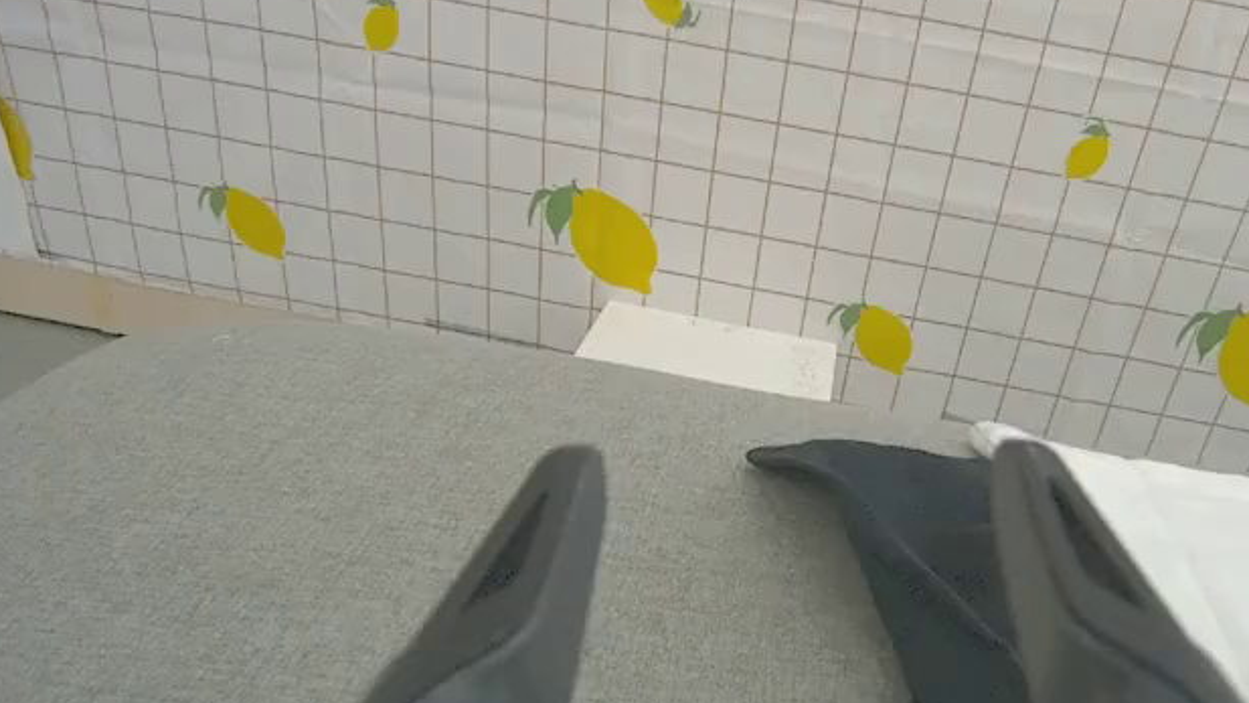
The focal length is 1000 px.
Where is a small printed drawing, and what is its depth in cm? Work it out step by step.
Position in the image: (614, 244)
Endpoints: (555, 187), (651, 280)
Size in pixels = √((651 − 555)² + (280 − 187)²) = 134 px
Physical size ≈ 12.1 cm
Depth = focal length × physical size ÷ size in pixels = 1000 × 12.1 ÷ 134 = 90.3 cm
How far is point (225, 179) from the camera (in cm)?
94.2
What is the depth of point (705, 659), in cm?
27.1
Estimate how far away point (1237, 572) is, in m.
0.336
